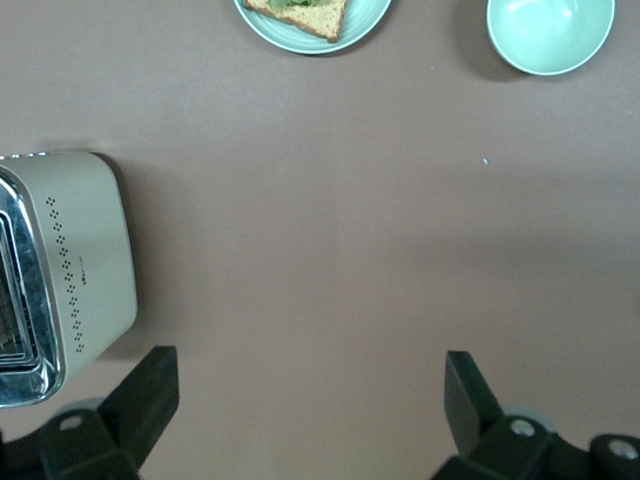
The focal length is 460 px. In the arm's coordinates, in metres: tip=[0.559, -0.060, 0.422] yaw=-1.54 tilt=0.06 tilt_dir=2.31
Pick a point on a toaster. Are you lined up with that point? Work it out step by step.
Toaster: at (45, 268)
Going straight down, the gripper lands at: (348, 209)
Gap right in the picture ≈ -0.291 m
Gap up in the picture ≈ -0.031 m
Picture right, in the arm's axes = (cos(yaw), sin(yaw)) = (cos(-1.54), sin(-1.54)) = (0.031, -1.000)
Picture up, in the arm's axes = (-sin(yaw), cos(yaw)) = (1.000, 0.031)
Move = gap right × picture right + gap up × picture up = -0.291 × (0.031, -1.000) + (-0.031) × (1.000, 0.031) = (-0.040, 0.290) m
Target = tip + move = (0.559, -0.060) + (-0.040, 0.290) = (0.519, 0.230) m
Distance to move = √((-0.040)² + 0.290²) = 0.293 m
Lined up (within 0.02 m)? 0.293 ≥ 0.02, so no
